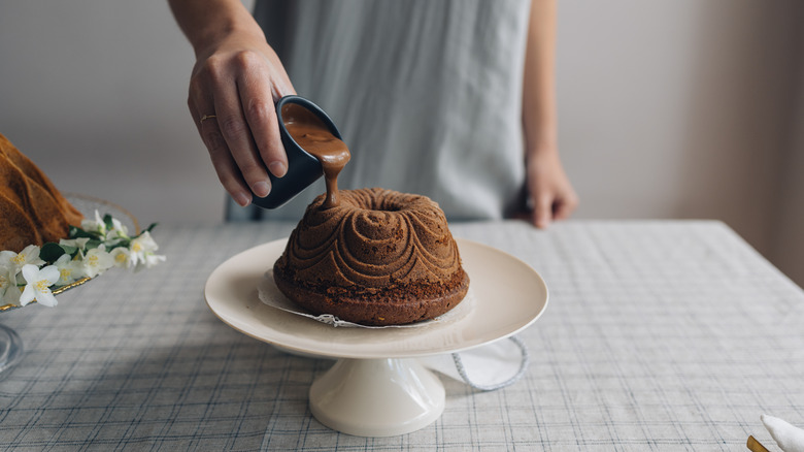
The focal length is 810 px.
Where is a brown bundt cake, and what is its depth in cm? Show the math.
Position in the image: (372, 260)
Edges: (281, 256), (459, 262)
Size in the image = sqrt((459 - 281)^2 + (262 - 256)^2) = 178 px
True size ≈ 15.7 cm
Depth = focal length * true size / size in the image = 810 * 15.7 / 178 = 71.4 cm
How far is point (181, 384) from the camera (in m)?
0.774
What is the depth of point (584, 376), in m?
0.789
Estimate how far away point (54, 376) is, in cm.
78.2
